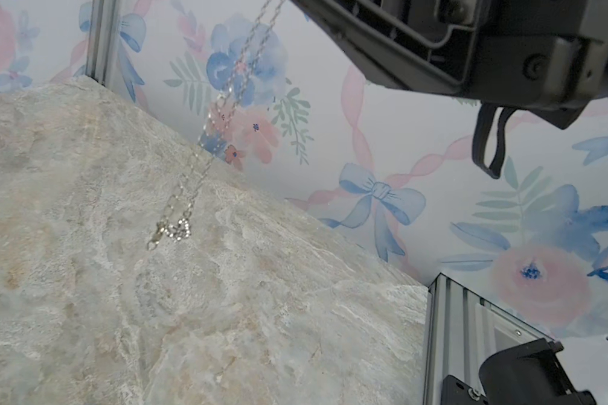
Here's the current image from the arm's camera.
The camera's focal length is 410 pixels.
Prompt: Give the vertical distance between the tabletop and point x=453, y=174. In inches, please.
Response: About 5.8 in.

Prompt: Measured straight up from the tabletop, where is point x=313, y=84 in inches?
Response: About 6.4 in.

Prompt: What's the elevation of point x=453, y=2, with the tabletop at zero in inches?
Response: About 13.6 in.

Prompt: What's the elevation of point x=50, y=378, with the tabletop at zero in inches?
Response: About 0.0 in.

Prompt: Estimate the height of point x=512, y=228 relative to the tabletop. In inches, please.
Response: About 4.8 in.

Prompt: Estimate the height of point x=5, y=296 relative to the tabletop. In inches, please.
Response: About 0.0 in.

